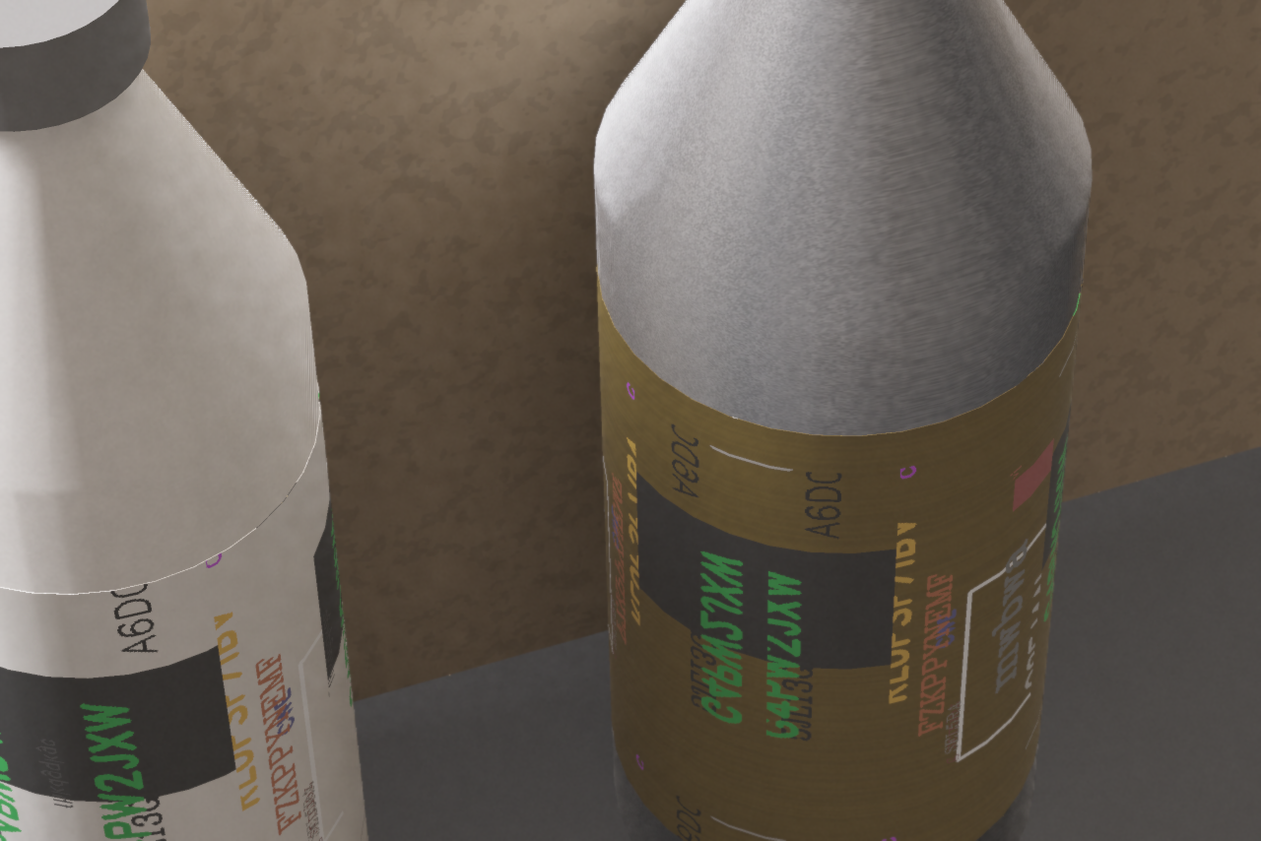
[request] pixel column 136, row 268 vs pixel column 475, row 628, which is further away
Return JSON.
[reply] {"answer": "pixel column 475, row 628"}
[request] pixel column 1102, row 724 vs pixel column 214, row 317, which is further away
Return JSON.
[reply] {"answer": "pixel column 1102, row 724"}
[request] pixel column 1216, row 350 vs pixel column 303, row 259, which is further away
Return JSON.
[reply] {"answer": "pixel column 1216, row 350"}
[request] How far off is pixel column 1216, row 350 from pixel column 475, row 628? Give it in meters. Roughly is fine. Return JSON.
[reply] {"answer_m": 0.13}
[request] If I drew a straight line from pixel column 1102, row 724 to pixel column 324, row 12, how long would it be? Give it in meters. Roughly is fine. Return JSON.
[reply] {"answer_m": 0.18}
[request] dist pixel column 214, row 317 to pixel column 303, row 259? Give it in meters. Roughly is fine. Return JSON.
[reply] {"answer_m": 0.08}
